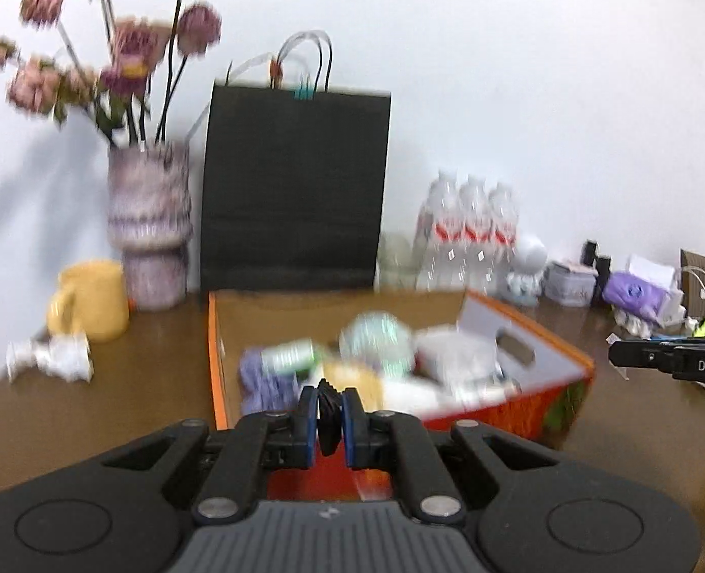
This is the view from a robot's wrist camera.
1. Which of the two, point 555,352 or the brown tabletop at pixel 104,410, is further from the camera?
point 555,352
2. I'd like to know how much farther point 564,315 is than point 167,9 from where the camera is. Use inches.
8.4
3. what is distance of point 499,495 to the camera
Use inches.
2.3
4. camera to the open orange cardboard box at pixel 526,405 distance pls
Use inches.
10.5
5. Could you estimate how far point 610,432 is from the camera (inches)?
12.4
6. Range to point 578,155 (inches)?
28.3
